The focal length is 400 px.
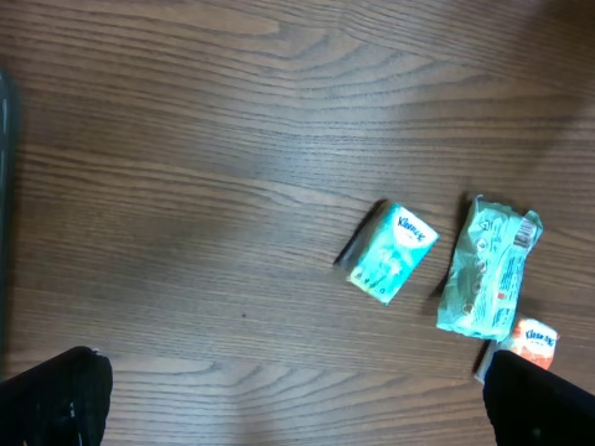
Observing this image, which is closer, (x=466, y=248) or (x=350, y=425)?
(x=466, y=248)

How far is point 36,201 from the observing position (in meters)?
0.30

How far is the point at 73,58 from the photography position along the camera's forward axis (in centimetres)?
28.8

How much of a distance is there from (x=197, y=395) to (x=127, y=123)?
0.775 ft

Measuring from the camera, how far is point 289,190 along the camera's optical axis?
332mm

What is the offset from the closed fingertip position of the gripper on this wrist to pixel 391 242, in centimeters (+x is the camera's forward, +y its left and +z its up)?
(22.9, -7.7, 1.8)

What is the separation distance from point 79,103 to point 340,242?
0.23 metres

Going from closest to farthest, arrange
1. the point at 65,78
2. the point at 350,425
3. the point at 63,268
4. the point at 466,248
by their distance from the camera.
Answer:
the point at 65,78 → the point at 63,268 → the point at 466,248 → the point at 350,425

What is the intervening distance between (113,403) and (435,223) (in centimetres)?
32.0

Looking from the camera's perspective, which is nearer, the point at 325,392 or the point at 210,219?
the point at 210,219

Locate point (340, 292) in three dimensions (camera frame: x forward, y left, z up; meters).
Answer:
(0.356, -0.038, -0.062)

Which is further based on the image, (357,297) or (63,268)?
(357,297)

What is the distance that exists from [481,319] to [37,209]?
1.209 feet

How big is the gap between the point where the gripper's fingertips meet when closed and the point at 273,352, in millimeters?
273

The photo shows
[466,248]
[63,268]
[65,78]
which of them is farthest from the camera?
[466,248]

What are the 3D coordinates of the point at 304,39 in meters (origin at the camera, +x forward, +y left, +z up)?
(0.313, -0.005, 0.143)

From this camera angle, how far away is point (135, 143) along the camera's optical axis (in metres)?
0.30

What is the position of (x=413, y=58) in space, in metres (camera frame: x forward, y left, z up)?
(0.331, -0.095, 0.135)

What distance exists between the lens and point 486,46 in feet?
1.11

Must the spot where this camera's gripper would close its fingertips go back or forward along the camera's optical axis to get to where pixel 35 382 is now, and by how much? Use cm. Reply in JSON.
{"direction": "back", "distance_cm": 2.2}

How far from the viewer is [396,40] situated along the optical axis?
32.5 cm

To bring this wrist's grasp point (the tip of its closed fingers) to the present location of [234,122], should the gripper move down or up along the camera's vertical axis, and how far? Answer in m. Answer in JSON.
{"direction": "up", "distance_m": 0.113}

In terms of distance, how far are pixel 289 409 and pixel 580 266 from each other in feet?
1.04

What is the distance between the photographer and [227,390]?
0.35 meters

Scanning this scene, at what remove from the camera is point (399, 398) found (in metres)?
0.39

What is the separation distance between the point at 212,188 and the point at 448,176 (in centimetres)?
20.3

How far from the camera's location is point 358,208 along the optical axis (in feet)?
1.13
